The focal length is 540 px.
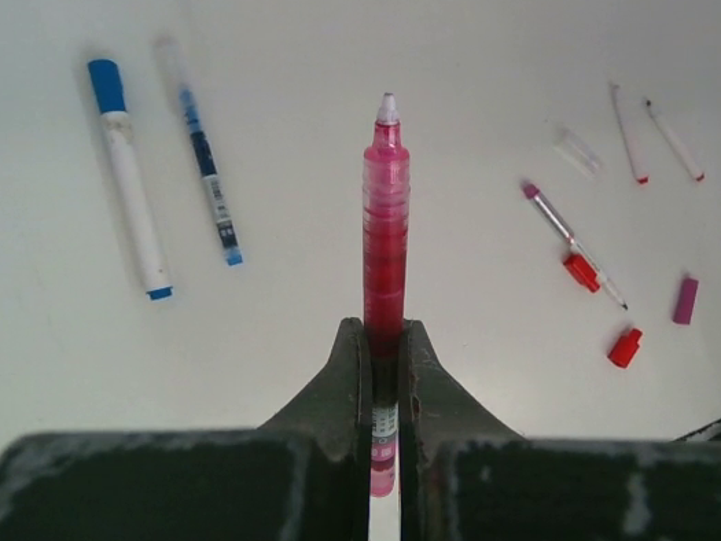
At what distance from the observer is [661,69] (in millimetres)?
444

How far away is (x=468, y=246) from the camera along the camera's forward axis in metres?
0.394

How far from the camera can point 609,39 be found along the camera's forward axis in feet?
1.408

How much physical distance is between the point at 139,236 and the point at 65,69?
0.108 metres

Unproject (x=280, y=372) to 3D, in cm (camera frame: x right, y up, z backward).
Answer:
(-5.2, -6.7, -35.7)

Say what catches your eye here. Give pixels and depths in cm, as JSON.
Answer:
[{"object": "blue pens", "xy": [128, 180], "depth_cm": 32.4}]

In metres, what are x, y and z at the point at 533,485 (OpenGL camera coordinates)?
(0.011, -0.013, -0.032)

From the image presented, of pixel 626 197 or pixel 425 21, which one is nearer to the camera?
pixel 425 21

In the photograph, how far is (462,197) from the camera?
39.3 cm

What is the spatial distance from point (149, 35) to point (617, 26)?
36.4 cm

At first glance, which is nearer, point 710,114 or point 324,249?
point 324,249

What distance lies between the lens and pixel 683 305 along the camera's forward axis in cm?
44.4

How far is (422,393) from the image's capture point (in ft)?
0.303

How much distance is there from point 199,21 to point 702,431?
52.0cm

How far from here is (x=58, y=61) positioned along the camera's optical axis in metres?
0.322

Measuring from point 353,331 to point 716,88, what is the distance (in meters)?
0.496

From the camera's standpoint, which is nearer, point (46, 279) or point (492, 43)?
point (46, 279)

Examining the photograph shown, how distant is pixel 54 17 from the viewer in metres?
0.321
